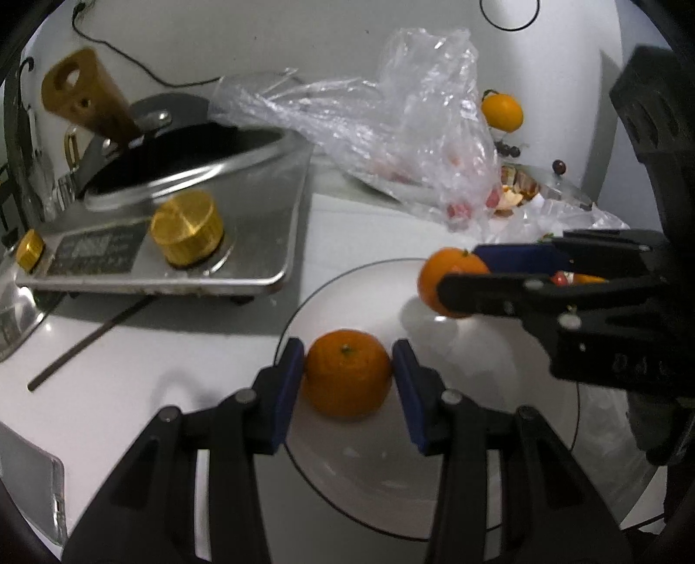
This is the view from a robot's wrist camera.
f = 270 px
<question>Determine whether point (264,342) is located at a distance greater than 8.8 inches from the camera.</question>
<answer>No</answer>
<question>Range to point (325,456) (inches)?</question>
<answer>4</answer>
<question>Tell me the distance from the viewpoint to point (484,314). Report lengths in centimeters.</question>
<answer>10</answer>
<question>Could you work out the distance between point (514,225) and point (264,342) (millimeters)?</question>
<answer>243</answer>
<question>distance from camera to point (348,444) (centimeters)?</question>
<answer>11</answer>
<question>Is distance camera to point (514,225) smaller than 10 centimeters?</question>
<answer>No</answer>
